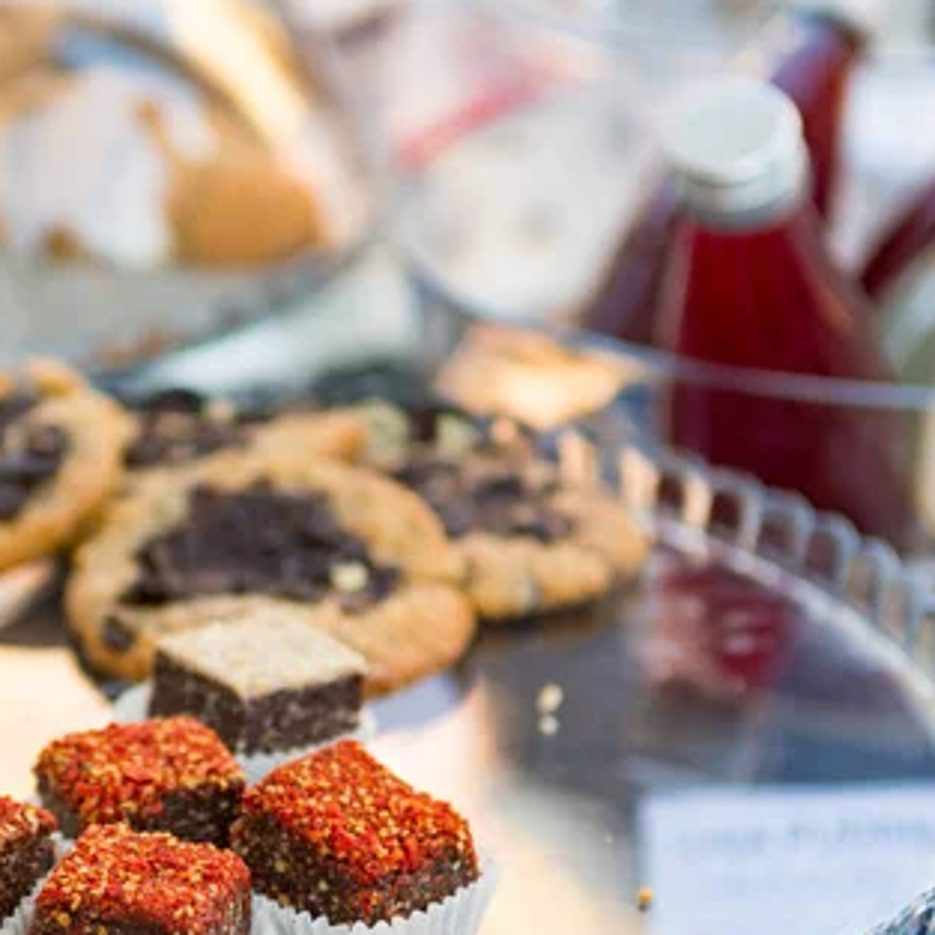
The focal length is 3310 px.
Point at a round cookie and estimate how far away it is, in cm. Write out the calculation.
Location: (273, 563)
Opposite edges: (76, 560), (458, 572)
Size in the image = √((458 − 76)² + (572 − 560)²) = 382 px
Physical size ≈ 8.7 cm
Depth = focal length × physical size ÷ size in the image = 3310 × 8.7 ÷ 382 = 75.4 cm
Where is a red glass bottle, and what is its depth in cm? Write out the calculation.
Location: (772, 318)
Opposite edges: (700, 91), (861, 527)
Size in the image = √((861 − 700)² + (527 − 91)²) = 465 px
Physical size ≈ 11.4 cm
Depth = focal length × physical size ÷ size in the image = 3310 × 11.4 ÷ 465 = 81.1 cm
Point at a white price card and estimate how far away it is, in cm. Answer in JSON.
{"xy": [867, 873], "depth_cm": 65.0}
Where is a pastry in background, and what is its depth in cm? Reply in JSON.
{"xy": [85, 147], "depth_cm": 92.3}
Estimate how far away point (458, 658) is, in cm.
73.7
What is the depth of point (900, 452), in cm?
78.1
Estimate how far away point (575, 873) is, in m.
0.648
